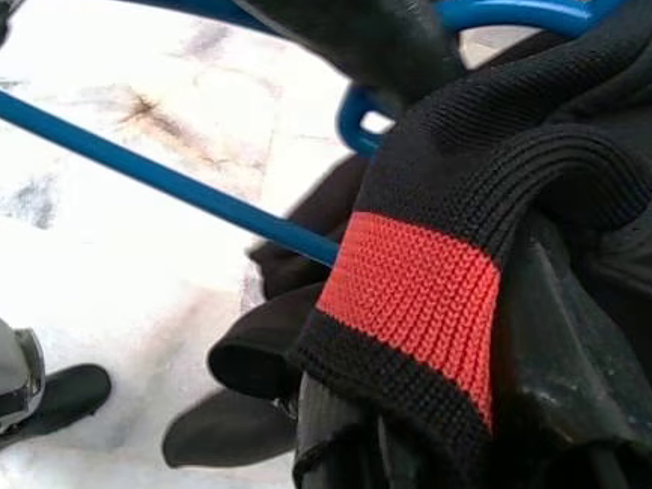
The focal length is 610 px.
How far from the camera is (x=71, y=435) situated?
30.09 inches

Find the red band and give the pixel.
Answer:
(414, 298)

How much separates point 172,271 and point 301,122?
0.320 metres

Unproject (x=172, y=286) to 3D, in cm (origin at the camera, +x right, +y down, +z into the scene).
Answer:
(-21.0, 5.8, 85.9)

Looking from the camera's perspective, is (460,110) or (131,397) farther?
(131,397)

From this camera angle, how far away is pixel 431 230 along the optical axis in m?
0.064

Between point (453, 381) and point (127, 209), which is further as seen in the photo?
point (127, 209)

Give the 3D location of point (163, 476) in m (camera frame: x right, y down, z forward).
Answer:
(-0.198, 0.285, 0.770)

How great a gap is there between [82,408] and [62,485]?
9.4 cm

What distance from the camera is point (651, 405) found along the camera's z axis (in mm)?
61

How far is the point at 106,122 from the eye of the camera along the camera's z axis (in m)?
0.929

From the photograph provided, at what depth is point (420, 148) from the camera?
75 millimetres

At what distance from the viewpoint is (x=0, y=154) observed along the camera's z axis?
88.7 cm

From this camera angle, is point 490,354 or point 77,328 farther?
point 77,328

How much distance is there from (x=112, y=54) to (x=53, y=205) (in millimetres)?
268

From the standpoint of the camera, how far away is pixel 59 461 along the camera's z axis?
2.482 ft

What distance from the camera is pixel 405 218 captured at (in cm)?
6.7
